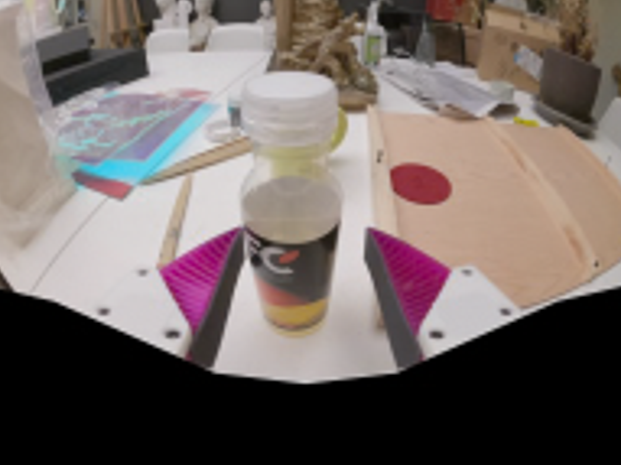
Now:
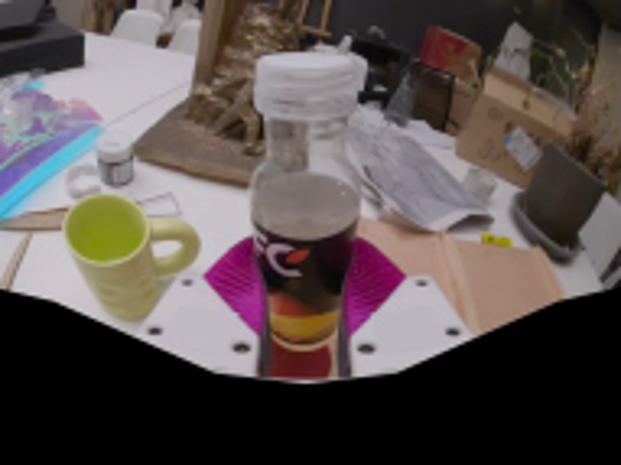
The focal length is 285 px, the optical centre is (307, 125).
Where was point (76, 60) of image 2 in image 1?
[142, 71]
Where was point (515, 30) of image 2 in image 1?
out of view
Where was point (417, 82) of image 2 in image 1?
[431, 37]
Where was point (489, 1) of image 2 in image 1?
out of view
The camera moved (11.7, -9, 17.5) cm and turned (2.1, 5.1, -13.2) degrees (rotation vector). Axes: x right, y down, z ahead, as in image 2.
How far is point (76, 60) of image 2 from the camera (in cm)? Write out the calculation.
Same point in image 1: (142, 71)
Lens distortion: too large to triangulate
Estimated depth: about 62.2 cm
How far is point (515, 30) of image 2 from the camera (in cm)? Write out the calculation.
Same point in image 1: out of view, so can't triangulate
Estimated depth: about 172.4 cm
